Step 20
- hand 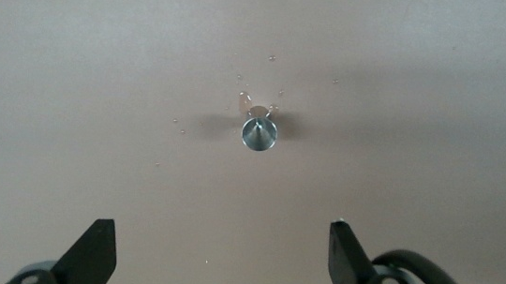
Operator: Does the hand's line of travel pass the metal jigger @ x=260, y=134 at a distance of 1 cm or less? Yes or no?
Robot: no
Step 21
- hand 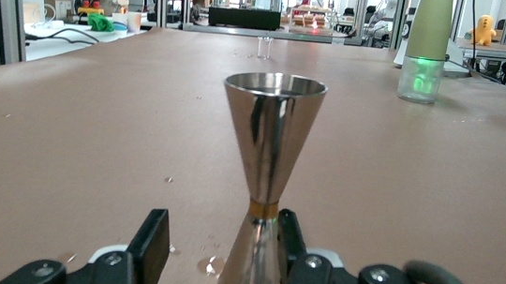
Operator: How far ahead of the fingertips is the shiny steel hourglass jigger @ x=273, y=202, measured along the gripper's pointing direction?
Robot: Around 1.4 cm forward.
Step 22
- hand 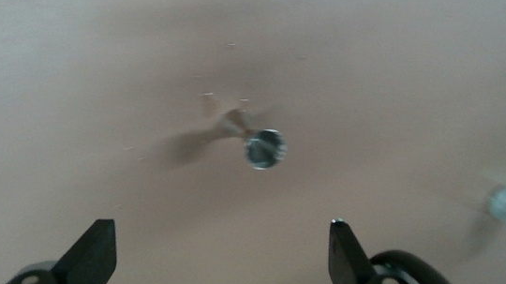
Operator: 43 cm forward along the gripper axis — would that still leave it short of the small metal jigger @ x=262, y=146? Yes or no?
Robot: no
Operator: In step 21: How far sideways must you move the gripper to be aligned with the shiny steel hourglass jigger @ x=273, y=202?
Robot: It's 2.4 cm right.
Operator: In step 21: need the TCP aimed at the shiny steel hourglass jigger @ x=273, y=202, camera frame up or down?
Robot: Shift up.
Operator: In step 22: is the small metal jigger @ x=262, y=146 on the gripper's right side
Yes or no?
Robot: yes
